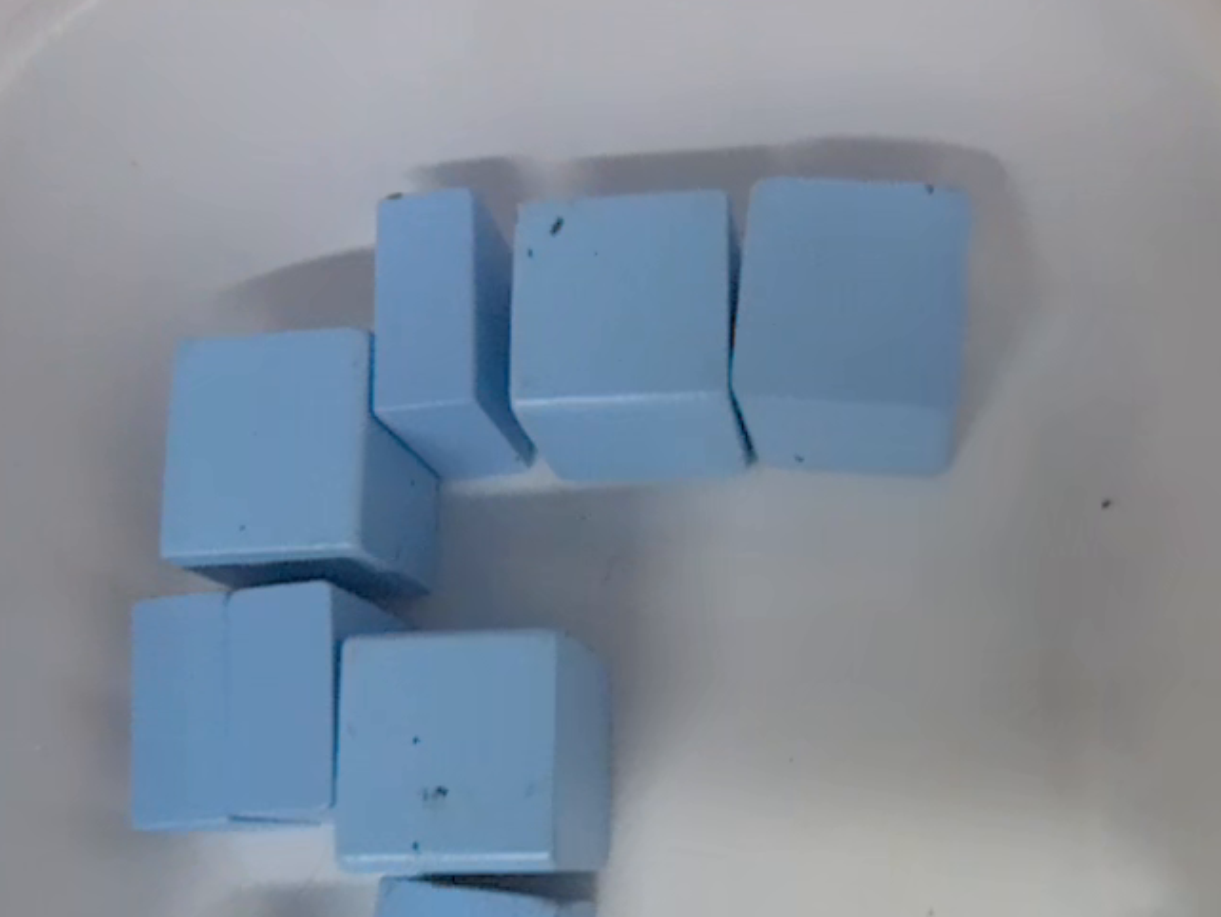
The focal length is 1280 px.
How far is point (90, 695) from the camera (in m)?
0.177
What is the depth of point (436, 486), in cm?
20.1
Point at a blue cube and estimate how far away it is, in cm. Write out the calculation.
Pixel: (628, 263)
Edge pixels: (512, 349), (731, 331)
Span in the image = sqrt((731 - 512)**2 + (349 - 331)**2) = 220 px
True span ~ 3.0 cm
Distance = focal length * true span / span in the image = 1280 * 3.0 / 220 = 17.5 cm
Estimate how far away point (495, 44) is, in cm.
16.7
